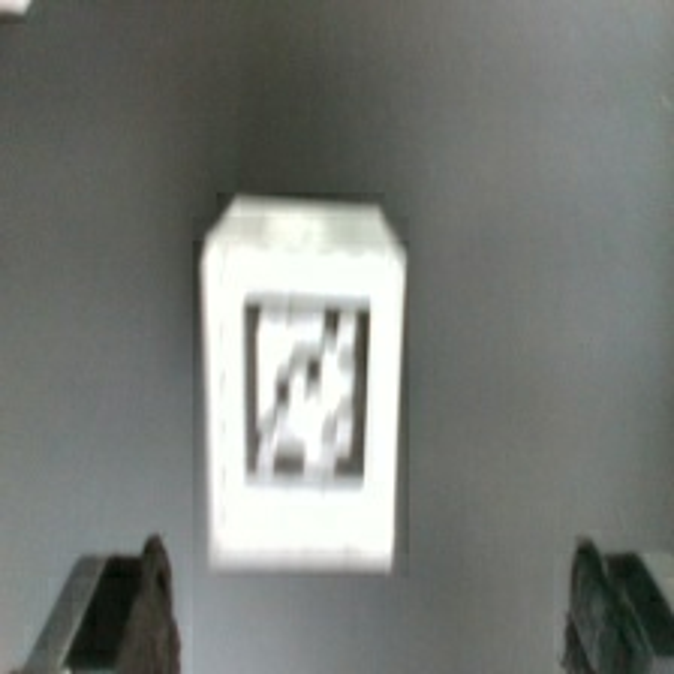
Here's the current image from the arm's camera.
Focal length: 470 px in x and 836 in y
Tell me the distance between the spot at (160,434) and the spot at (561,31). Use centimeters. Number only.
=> 10.3
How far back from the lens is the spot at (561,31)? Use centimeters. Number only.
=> 10.4
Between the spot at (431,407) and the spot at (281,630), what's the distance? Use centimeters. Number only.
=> 4.9
